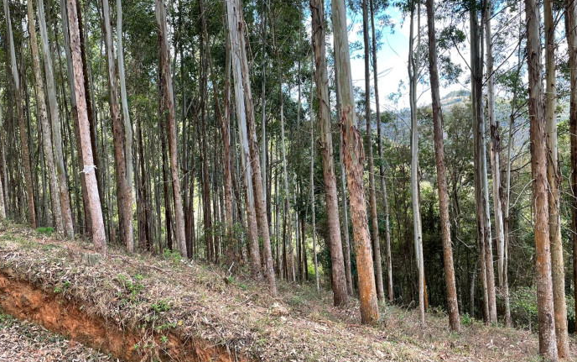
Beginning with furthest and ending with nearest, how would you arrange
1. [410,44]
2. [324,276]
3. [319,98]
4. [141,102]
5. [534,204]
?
[324,276]
[141,102]
[410,44]
[319,98]
[534,204]

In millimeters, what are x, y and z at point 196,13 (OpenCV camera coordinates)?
(-3493, -6347, 13426)

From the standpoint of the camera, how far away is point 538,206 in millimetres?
6617

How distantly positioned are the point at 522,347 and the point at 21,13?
1853 cm

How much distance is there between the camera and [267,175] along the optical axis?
1892cm

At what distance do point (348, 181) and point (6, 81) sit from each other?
18976mm

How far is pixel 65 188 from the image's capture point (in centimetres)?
902

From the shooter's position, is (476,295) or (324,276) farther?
(324,276)

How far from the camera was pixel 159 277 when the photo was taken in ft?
20.4

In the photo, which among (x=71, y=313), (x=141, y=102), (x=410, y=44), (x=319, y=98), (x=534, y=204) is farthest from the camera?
(x=141, y=102)

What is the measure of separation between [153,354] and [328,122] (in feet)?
18.2

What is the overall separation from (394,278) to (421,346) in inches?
739

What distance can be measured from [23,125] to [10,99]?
616cm

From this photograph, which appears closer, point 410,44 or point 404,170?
point 410,44

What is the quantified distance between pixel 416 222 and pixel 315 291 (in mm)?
7064

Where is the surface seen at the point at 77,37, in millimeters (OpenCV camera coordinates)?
(-4072, -2770, 6792)

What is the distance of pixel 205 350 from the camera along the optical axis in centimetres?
464

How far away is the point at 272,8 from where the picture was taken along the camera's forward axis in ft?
42.0

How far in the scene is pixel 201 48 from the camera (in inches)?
545

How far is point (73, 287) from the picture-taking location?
535cm

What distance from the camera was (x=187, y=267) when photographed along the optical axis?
26.6 feet

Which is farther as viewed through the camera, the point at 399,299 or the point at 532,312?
the point at 399,299

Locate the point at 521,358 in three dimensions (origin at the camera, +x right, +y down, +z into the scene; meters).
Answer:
(4.48, 3.41, 6.91)
